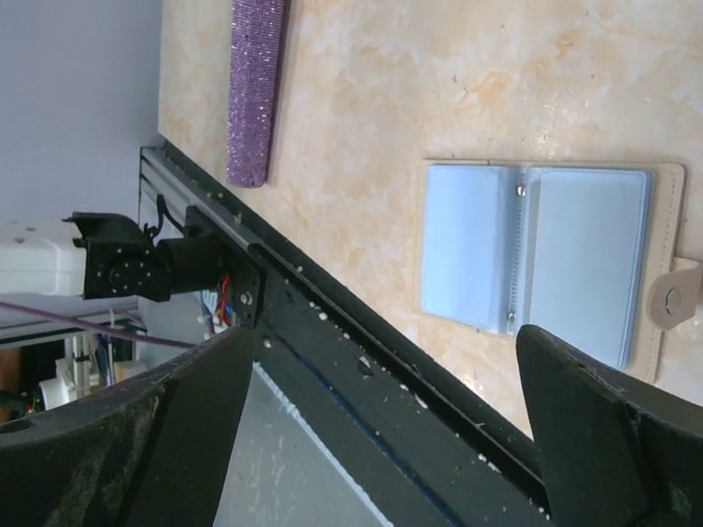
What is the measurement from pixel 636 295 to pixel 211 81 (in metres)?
0.50

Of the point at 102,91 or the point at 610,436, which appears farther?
the point at 102,91

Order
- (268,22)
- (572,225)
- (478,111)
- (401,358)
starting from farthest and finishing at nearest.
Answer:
(268,22) → (401,358) → (478,111) → (572,225)

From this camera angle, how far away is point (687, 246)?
196mm

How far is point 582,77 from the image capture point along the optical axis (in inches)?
8.79

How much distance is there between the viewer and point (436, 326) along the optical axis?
32.0 centimetres

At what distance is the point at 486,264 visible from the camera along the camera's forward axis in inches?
10.64

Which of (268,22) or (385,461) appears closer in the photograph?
(385,461)

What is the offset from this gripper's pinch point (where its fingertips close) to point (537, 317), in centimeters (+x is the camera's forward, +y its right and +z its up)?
(10.0, 9.0, -0.8)

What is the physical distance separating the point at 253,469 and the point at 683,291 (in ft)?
1.70

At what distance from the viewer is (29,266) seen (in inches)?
17.17

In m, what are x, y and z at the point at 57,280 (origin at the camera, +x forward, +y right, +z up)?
(0.451, -0.262, -0.015)

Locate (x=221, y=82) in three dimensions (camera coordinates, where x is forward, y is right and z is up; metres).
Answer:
(0.533, -0.140, 0.197)

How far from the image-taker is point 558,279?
0.776 ft

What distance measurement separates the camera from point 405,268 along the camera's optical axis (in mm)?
337

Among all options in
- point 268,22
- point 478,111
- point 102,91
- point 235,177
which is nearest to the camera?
point 478,111

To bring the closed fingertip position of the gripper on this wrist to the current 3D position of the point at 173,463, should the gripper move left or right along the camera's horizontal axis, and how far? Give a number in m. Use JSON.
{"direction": "left", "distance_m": 0.045}

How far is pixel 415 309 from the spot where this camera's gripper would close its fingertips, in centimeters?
18.4

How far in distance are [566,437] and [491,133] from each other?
0.673ft

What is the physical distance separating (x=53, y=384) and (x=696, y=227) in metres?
1.51

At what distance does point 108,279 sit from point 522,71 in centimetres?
40.7

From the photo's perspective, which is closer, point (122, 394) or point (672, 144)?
point (122, 394)

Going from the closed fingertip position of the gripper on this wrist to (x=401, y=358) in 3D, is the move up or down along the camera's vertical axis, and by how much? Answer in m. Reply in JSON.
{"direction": "down", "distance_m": 0.051}

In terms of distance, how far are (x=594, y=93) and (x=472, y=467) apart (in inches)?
9.34

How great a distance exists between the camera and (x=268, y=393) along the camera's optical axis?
51.6 cm

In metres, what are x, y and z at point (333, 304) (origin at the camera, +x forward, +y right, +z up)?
(0.425, -0.015, -0.036)

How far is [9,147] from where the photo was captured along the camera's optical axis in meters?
0.67
